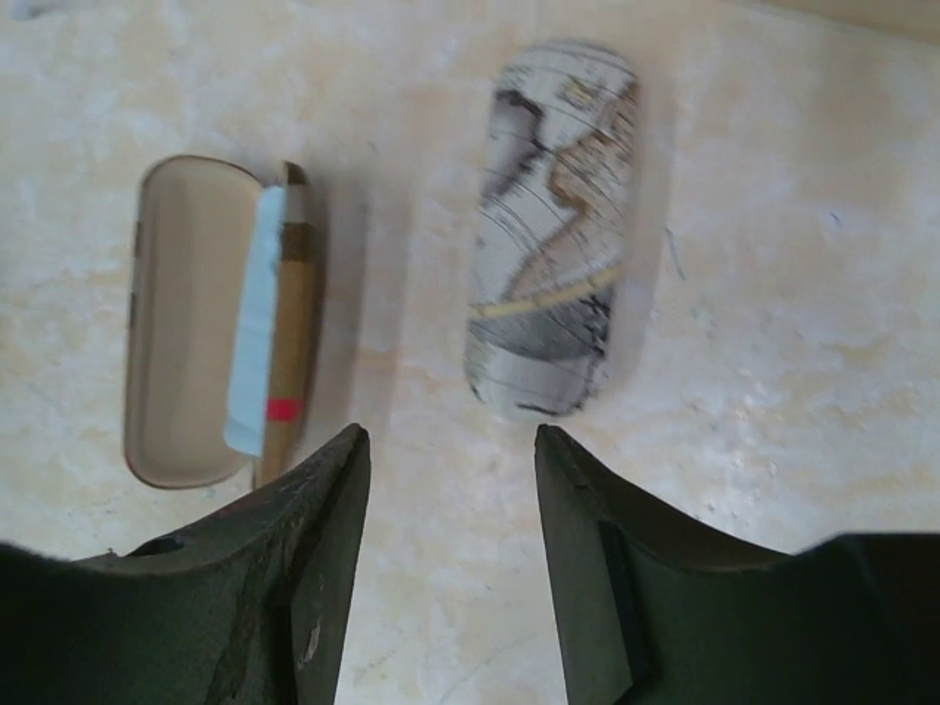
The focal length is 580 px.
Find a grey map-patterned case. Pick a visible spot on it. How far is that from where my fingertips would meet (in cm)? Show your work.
Where the fingertips would meet: pixel (455, 435), depth ≈ 14.9 cm
Grey map-patterned case: pixel (563, 118), depth ≈ 22.6 cm
Forward = object depth - fingertip depth = 22.6 - 14.9 = 7.7 cm
Right of the fingertips ≈ 4.0 cm
Down from the fingertips ≈ -11.4 cm
Total distance = √(forward² + right² + down²) = √(7.7² + 4.0² + (-11.4)²) = 14.3 cm
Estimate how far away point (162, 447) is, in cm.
27.6
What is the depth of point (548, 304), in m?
0.231
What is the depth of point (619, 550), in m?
0.075
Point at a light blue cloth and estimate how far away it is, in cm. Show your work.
Location: (259, 293)
Edge pixels: (242, 451), (270, 188)
Apparent size = √((270 - 242)² + (451 - 188)²) = 264 px
Physical size ≈ 13.4 cm
Distance = focal length · physical size / apparent size = 580 · 13.4 / 264 = 29.4 cm
